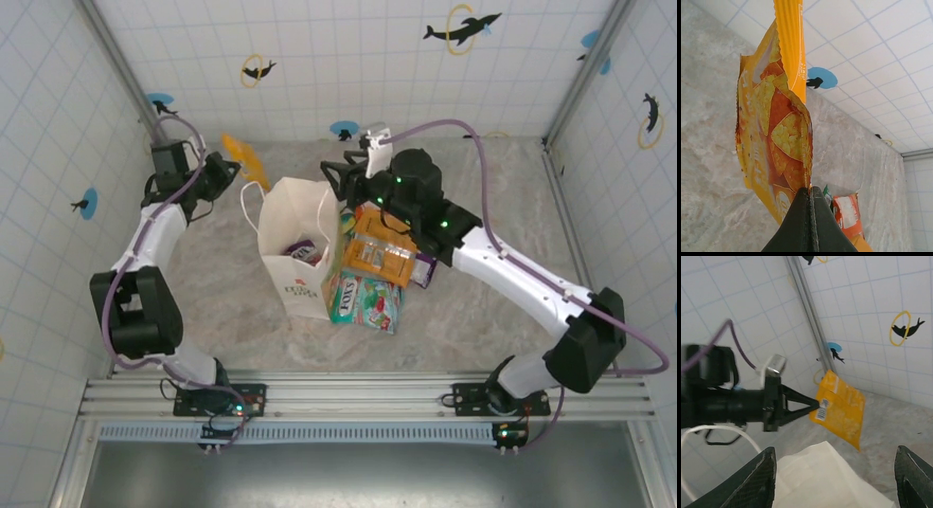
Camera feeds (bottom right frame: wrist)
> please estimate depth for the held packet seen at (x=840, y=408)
About 0.422 m
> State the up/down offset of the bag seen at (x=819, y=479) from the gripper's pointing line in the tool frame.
Down by 0.172 m
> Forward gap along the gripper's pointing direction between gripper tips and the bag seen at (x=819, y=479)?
About 0.125 m
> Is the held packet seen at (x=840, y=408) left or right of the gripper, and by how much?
Right by 0.012 m
